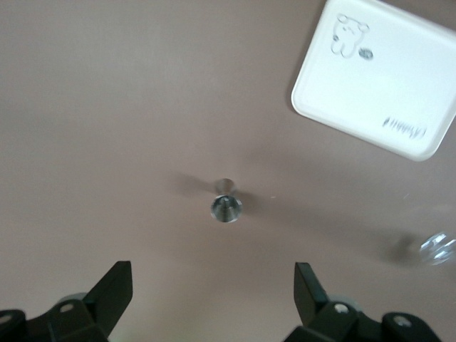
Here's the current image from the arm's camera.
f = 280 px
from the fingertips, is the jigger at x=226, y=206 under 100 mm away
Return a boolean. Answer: False
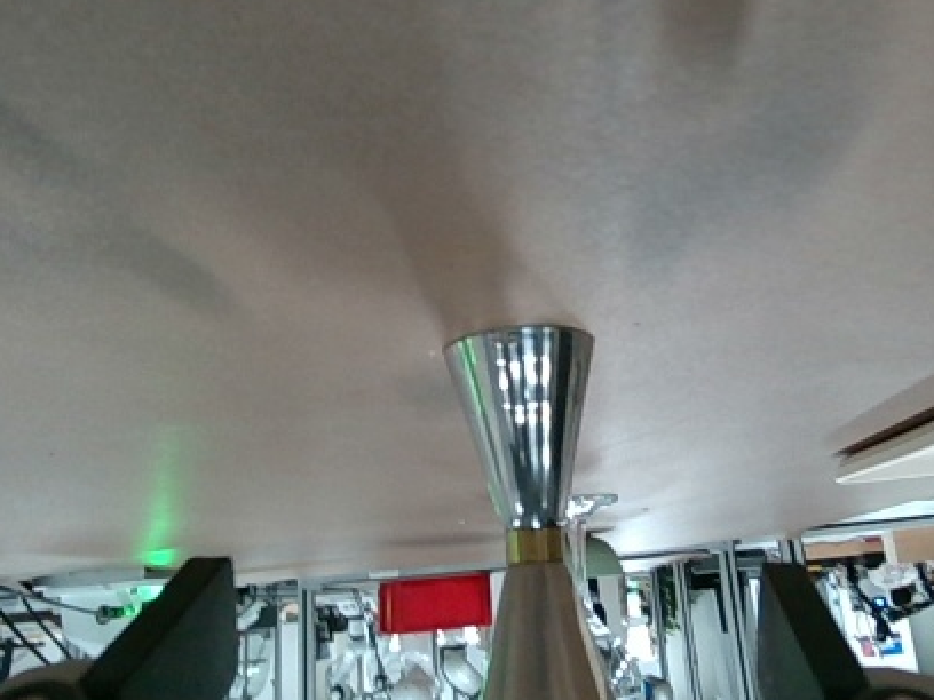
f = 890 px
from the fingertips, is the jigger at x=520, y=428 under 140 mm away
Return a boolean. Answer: True
